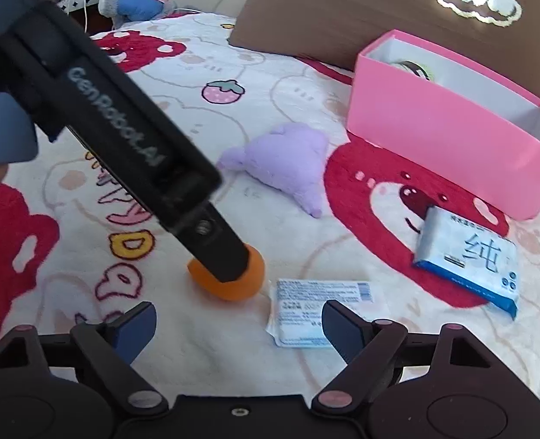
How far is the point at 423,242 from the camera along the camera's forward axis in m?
0.28

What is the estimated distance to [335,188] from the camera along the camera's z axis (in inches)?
12.67

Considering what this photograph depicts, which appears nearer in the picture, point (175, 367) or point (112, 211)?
point (175, 367)

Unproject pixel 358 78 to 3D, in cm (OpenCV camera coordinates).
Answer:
(10.8, -16.7, 34.8)

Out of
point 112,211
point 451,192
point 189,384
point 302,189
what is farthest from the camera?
point 451,192

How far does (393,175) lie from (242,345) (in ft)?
0.84

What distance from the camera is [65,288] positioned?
0.19 m

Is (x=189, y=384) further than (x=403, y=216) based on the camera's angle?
No

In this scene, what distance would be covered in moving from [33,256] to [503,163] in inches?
19.07

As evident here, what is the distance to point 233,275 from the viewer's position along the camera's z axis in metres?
0.15

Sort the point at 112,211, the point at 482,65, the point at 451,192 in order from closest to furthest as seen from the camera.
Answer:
the point at 112,211
the point at 451,192
the point at 482,65

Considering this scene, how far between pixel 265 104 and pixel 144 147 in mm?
380

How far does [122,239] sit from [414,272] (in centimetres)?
24.5

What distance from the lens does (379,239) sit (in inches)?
11.05

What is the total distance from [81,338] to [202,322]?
0.13 metres

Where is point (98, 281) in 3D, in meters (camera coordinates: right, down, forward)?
(-0.120, 0.043, 0.201)

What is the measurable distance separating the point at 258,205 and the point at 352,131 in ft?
0.64

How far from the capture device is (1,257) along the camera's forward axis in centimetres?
20.2

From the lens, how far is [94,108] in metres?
0.07

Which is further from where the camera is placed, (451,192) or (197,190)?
(451,192)

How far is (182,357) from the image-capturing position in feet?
0.58

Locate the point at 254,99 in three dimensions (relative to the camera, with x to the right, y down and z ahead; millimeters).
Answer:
(-19, -172, 436)

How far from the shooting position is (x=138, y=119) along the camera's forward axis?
7.5 centimetres
